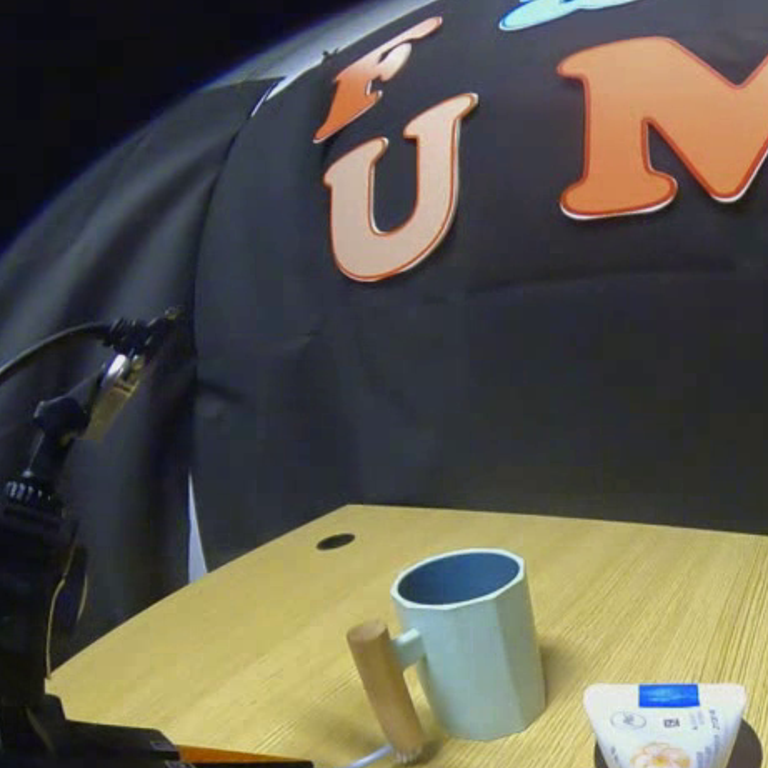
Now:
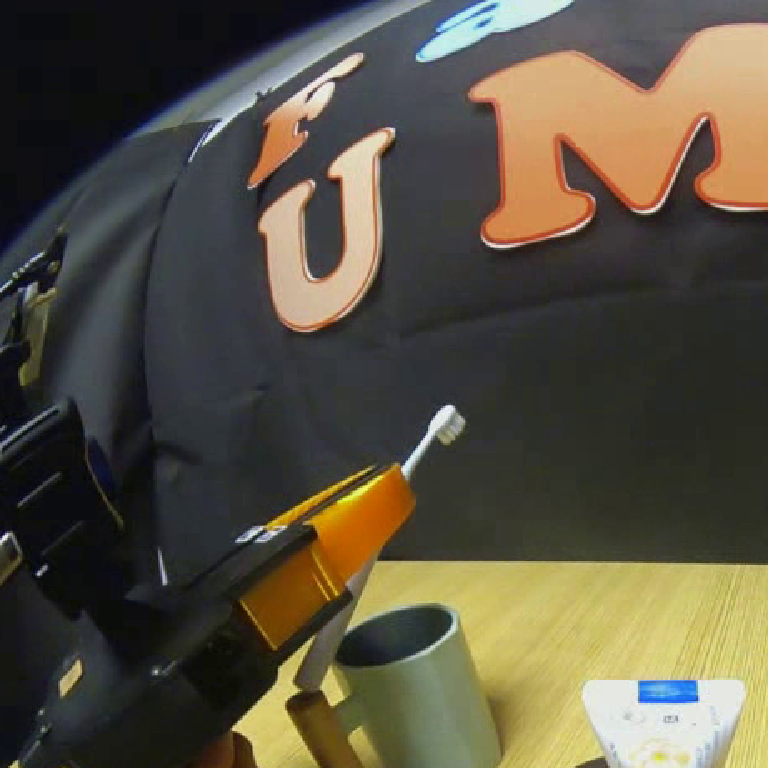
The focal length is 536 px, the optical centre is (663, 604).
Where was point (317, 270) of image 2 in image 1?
[384, 224]
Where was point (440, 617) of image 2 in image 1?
[503, 562]
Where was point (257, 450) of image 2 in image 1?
[301, 394]
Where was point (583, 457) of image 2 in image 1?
[637, 424]
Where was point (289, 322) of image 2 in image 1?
[349, 272]
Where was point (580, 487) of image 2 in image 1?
[630, 452]
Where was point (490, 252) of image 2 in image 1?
[568, 221]
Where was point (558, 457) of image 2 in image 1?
[612, 422]
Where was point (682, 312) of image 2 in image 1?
[749, 296]
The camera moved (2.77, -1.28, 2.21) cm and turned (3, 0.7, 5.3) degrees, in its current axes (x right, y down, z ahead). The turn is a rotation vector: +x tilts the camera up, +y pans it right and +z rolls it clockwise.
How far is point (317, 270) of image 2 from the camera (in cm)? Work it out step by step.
Same point in image 1: (384, 224)
Lens distortion: too large to triangulate
Depth ≈ 42.7 cm
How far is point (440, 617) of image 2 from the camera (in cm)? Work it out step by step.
Same point in image 1: (503, 562)
Lens distortion: too large to triangulate
Depth ≈ 27.6 cm
